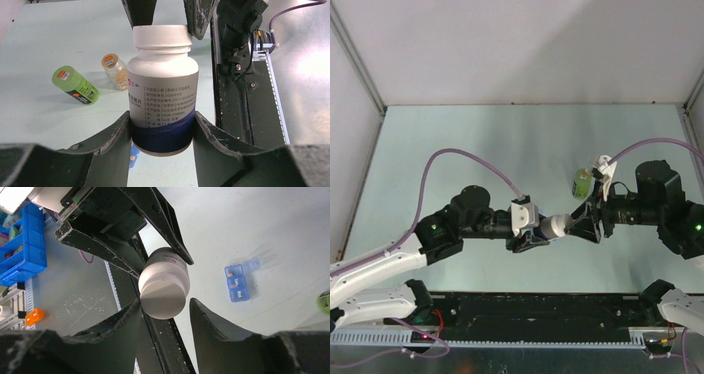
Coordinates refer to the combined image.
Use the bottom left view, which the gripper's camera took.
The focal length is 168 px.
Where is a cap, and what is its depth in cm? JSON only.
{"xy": [163, 300], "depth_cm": 13.9}
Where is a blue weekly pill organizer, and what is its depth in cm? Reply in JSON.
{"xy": [238, 282], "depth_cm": 37.7}
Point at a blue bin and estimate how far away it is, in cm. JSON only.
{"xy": [23, 245], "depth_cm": 59.3}
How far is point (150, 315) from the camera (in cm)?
14.6
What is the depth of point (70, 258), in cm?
61.3
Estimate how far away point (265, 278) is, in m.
0.381
